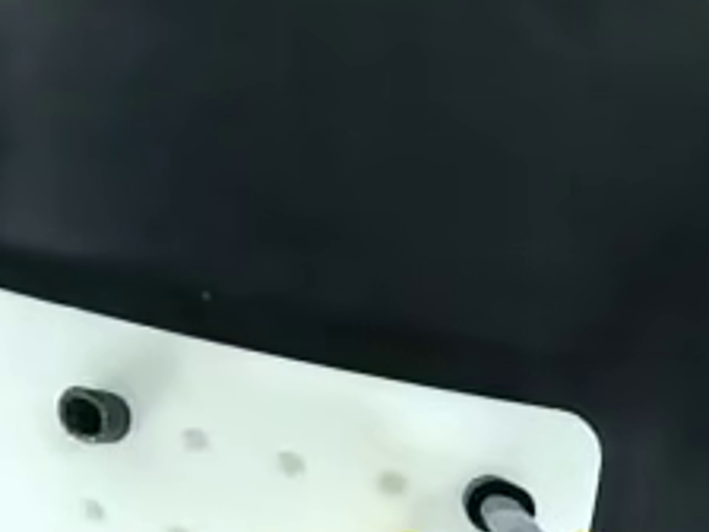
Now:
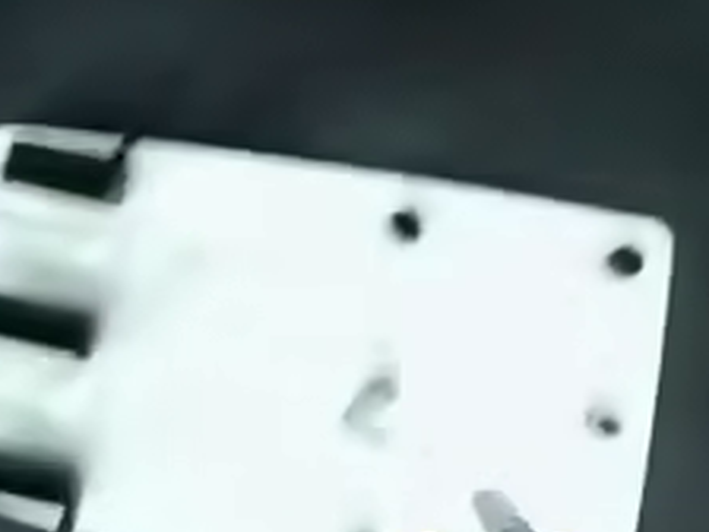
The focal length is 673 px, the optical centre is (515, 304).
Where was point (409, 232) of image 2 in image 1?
[90, 428]
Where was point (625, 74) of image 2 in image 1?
[532, 116]
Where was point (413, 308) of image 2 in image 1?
out of view
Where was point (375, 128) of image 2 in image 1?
[84, 218]
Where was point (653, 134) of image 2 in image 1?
[577, 233]
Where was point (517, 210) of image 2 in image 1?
[289, 388]
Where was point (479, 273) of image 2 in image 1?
[216, 506]
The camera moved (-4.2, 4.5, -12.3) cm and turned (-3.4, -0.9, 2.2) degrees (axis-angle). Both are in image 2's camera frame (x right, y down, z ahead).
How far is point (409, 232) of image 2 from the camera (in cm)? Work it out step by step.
In image 1: (90, 428)
Lens distortion: too large to triangulate
Estimated depth ≈ 23.7 cm
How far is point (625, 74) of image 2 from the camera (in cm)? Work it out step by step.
In image 1: (532, 116)
Lens distortion: too large to triangulate
Estimated depth ≈ 26.8 cm
